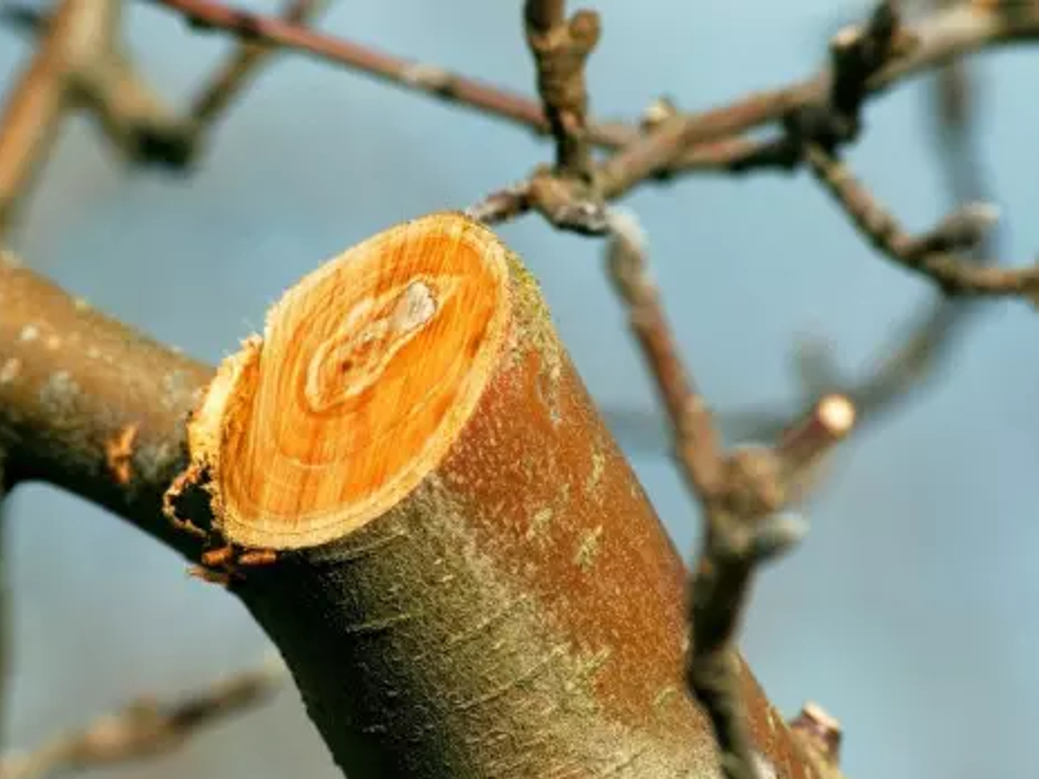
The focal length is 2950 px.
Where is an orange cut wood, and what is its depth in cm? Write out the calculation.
Pixel: (354, 383)
Edges: (222, 531), (489, 231)
Apparent size = √((489 − 222)² + (531 − 231)²) = 402 px
Physical size ≈ 7.0 cm
Distance from the camera = focal length × physical size / apparent size = 2950 × 7.0 / 402 = 51.4 cm
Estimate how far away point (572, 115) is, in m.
0.649
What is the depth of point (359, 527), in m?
0.495
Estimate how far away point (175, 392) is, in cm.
59.6
